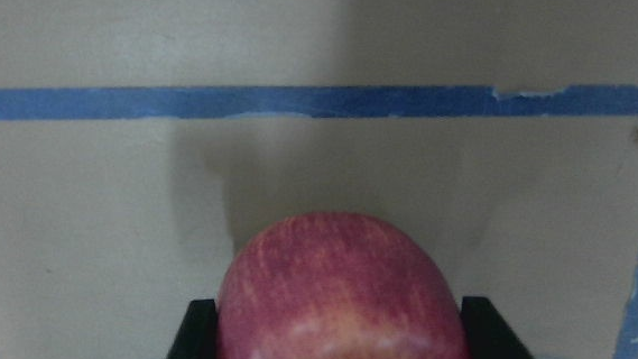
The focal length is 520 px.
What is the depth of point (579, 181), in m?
0.182
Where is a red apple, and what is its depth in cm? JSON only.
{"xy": [336, 310], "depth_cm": 12.8}
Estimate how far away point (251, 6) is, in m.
0.160
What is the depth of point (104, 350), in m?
0.203
